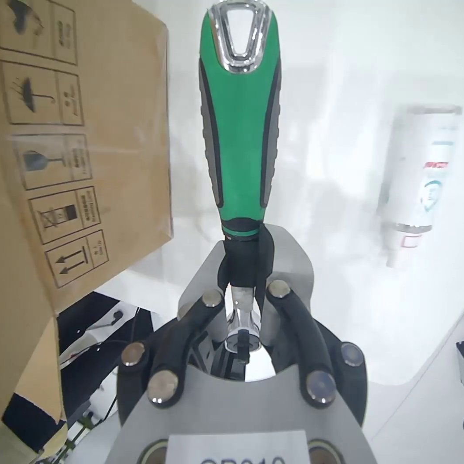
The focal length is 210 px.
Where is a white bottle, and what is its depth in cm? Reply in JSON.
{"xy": [418, 175], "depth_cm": 16.6}
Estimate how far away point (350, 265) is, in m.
0.245
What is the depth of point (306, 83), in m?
0.192
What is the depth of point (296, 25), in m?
0.177
